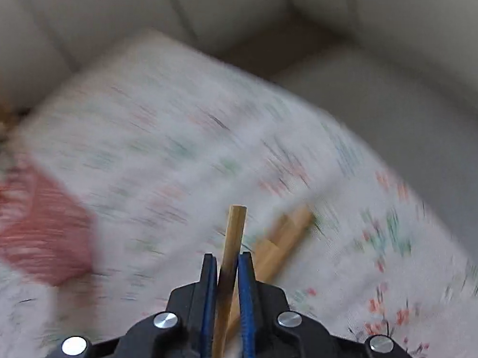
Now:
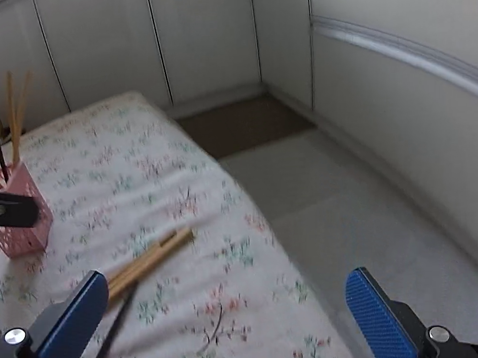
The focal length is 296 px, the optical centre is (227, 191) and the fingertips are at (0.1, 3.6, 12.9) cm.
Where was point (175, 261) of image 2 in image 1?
[301, 263]
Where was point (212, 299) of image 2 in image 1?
[372, 314]
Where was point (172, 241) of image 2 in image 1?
[288, 232]
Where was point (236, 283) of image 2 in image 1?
[398, 284]
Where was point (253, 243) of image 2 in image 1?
[402, 217]
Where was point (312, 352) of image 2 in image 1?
out of view
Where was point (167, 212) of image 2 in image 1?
[264, 185]
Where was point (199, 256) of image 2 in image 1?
[334, 250]
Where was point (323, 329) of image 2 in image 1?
out of view
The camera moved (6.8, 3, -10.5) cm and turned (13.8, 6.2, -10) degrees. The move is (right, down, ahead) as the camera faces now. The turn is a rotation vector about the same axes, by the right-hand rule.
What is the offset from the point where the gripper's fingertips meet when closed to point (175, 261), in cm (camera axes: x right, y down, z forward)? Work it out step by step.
In image 1: (301, 263)
Lens distortion: small
With the camera's turn undone = (301, 263) rotated by (-13.8, -6.2, 10) degrees = (252, 353)
Shift in y = 353 - 261 = 92 px
Pixels from centre = 353 - 191 = 162 px
Depth = (focal length * move down - pixels from centre * move ahead) / shift = (296 * 3 - 162 * (-10.5)) / 92 = (888 - (-1701)) / 92 = 2589 / 92 = 28.1 cm
Right of the camera ≈ -5.1 cm
Down from the camera ≈ 6.9 cm
Offset = (right, down, depth) - fingertips = (-5.1, 6.9, 28.1) - (0.1, 3.6, 12.9) = (-5.2, 3.3, 15.2) cm
Would the fingertips close on that exact spot? no
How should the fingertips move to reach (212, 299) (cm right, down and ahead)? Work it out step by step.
In image 1: (372, 314)
Lens distortion: too large to triangulate
Depth by eye ≈ 24.3 cm
Right of the camera ≈ -1.3 cm
Down from the camera ≈ 9.3 cm
Offset = (right, down, depth) - fingertips = (-1.3, 9.3, 24.3) - (0.1, 3.6, 12.9) = (-1.4, 5.7, 11.4) cm
Would the fingertips close on that exact spot? no
